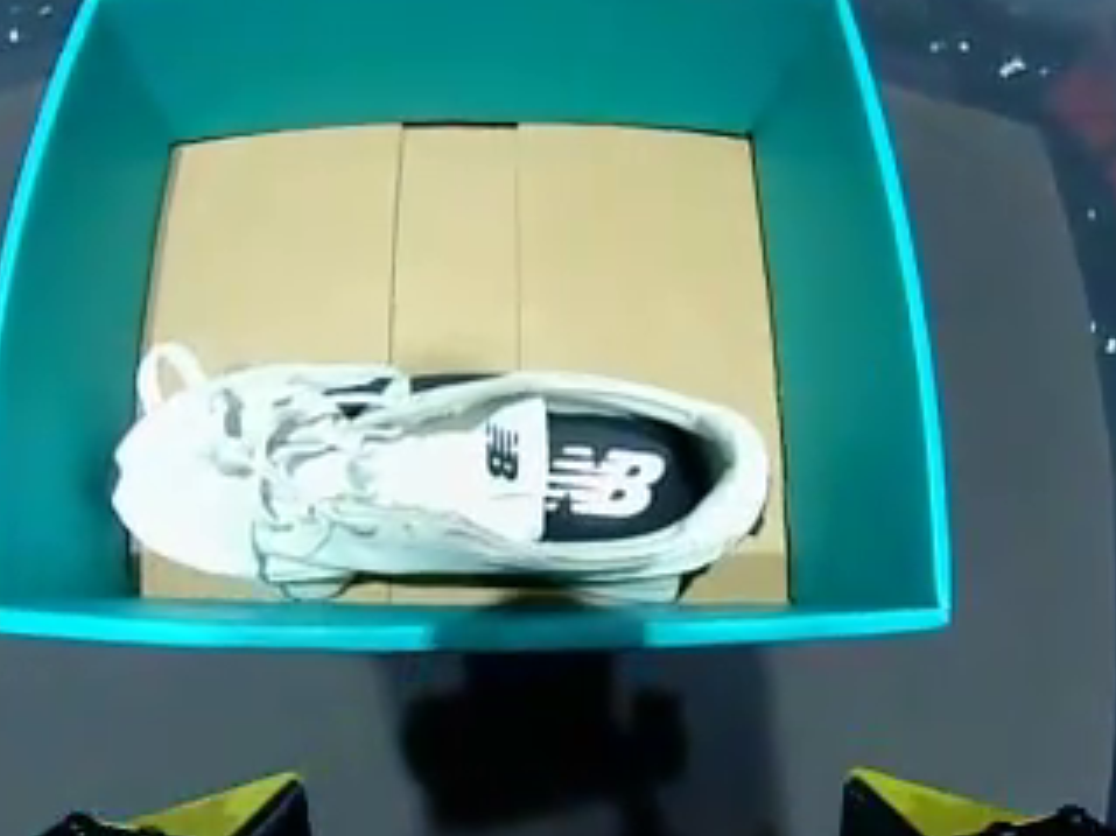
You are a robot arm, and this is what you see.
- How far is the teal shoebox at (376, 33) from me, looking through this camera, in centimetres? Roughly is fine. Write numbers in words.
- thirty centimetres
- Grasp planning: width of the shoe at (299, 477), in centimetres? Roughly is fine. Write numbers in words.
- seven centimetres
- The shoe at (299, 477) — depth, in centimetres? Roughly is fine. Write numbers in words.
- twenty-seven centimetres
